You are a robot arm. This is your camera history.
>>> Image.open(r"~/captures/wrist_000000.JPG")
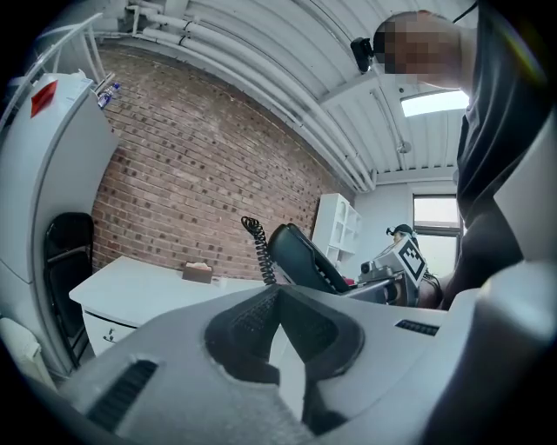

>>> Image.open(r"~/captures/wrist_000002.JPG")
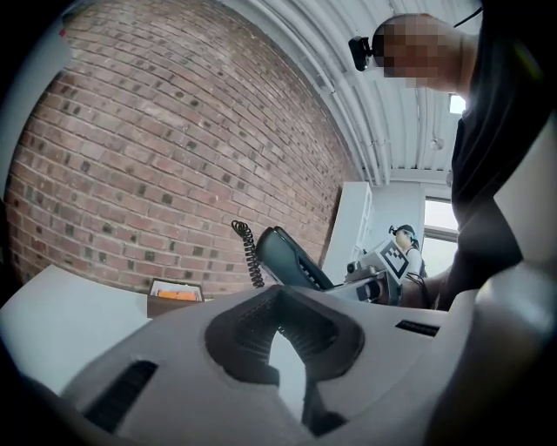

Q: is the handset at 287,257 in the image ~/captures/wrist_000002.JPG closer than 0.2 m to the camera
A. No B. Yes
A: B. Yes
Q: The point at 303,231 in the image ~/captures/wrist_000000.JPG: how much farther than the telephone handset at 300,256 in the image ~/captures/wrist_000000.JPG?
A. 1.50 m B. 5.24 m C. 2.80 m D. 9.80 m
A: A. 1.50 m
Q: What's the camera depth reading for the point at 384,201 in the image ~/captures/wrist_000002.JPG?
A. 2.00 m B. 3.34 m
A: A. 2.00 m
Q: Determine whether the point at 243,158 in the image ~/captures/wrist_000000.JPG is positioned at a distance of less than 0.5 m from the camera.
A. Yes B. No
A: B. No
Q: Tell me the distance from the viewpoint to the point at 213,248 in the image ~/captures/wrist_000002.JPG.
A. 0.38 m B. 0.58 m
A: B. 0.58 m
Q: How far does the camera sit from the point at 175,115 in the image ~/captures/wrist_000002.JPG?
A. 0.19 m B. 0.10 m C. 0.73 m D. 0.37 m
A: D. 0.37 m
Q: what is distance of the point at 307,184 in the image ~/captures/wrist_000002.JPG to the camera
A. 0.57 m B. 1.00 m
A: B. 1.00 m
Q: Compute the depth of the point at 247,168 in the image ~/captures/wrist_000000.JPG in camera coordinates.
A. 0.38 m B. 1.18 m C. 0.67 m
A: B. 1.18 m
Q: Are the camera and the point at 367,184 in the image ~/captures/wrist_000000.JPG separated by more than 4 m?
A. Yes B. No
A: B. No
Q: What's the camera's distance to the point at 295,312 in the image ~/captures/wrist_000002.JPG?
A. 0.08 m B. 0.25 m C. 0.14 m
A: A. 0.08 m
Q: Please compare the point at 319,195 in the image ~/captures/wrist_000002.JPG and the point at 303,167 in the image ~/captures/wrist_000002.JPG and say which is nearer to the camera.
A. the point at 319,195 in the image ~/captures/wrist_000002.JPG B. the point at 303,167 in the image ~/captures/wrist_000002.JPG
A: B. the point at 303,167 in the image ~/captures/wrist_000002.JPG
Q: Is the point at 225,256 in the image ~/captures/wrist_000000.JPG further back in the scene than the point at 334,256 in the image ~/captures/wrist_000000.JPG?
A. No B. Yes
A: A. No
